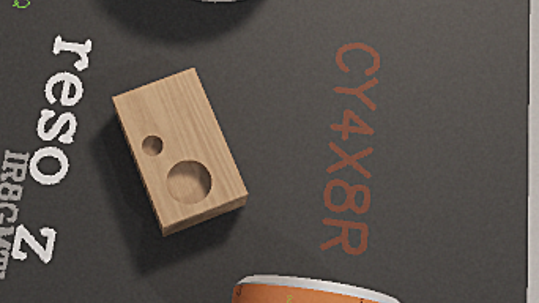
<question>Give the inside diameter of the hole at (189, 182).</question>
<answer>2.5 centimetres</answer>
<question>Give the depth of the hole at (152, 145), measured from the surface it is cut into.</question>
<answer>0.7 centimetres</answer>
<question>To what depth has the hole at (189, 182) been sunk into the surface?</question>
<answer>0.8 centimetres</answer>
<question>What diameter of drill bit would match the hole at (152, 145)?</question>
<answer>1.2 centimetres</answer>
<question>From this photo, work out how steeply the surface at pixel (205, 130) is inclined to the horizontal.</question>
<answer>0°</answer>
